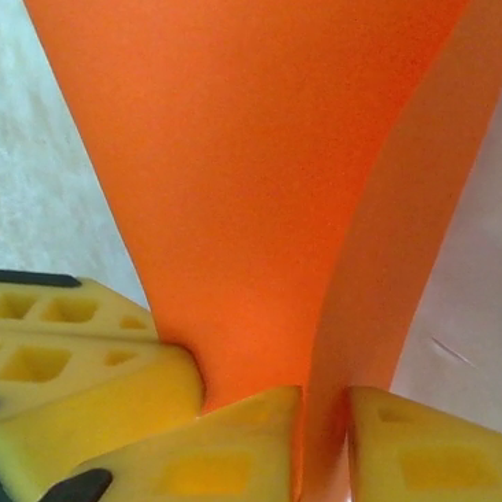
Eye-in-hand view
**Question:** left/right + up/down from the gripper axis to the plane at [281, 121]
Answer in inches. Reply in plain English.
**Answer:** Go 0.3 inches left and 1.8 inches up.

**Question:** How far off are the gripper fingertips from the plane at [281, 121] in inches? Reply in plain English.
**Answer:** Roughly 2.0 inches.

